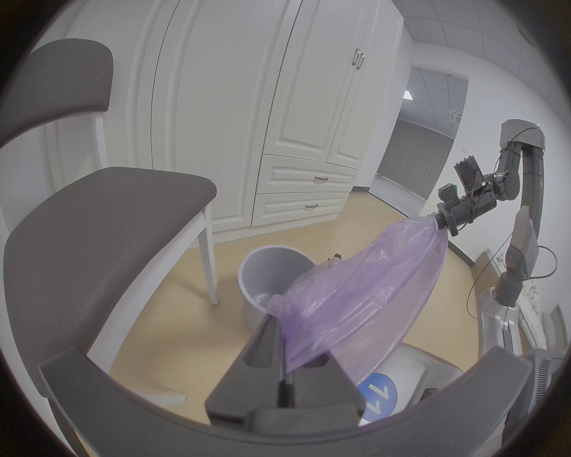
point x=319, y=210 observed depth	1.043 metres
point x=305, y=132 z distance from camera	0.625 metres
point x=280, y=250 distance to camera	0.474 metres
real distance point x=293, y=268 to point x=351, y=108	0.867 metres
